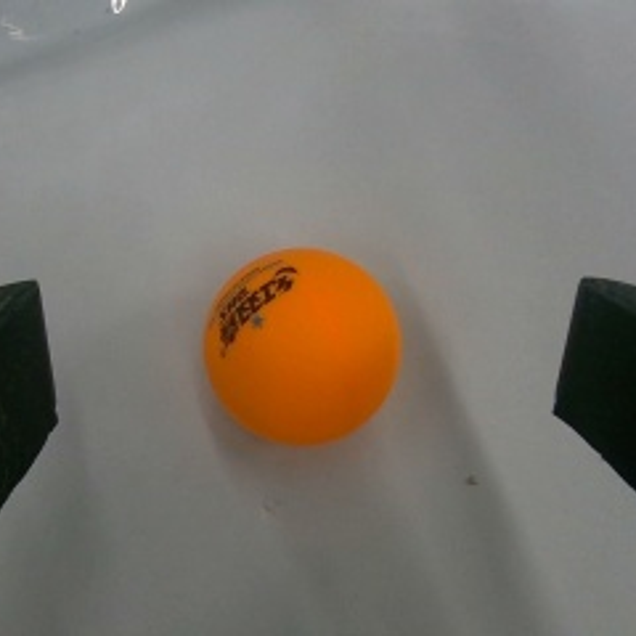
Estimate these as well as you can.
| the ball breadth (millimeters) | 37 |
